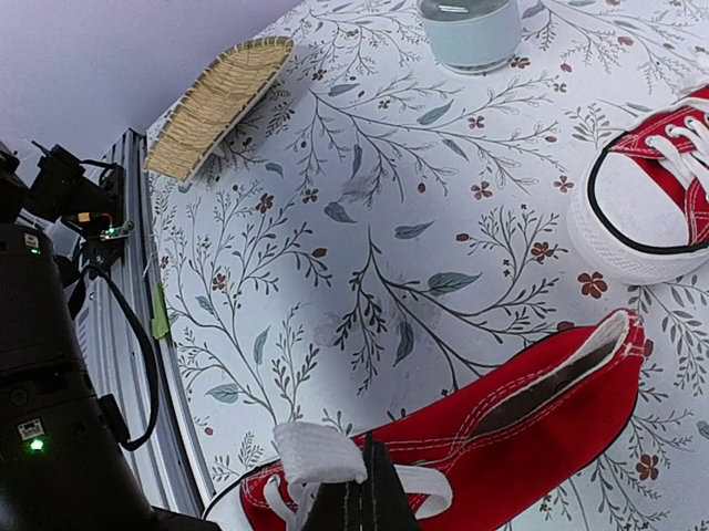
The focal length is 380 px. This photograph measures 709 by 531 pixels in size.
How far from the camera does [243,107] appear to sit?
0.335 meters

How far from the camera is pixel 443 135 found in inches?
10.41

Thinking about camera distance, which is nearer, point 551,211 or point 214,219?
point 551,211

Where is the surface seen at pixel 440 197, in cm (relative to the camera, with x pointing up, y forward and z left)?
(4.3, 24.4, -5.6)

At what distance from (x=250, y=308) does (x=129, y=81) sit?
0.517 meters

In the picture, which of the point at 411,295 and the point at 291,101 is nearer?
the point at 411,295

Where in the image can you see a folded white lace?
[316,448]

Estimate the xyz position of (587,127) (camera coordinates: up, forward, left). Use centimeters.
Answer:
(9.4, 21.7, -16.1)

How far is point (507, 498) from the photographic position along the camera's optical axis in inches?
5.03

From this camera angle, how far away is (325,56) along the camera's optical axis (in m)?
0.380

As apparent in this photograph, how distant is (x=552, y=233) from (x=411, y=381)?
11.9 cm

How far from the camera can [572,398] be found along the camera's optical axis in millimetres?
123

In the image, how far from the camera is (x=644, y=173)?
5.84 inches

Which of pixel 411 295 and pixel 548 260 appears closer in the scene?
pixel 548 260

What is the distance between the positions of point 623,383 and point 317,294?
7.50 inches

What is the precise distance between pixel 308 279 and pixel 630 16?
15.02 inches

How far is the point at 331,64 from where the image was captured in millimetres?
367

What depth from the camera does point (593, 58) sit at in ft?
0.776
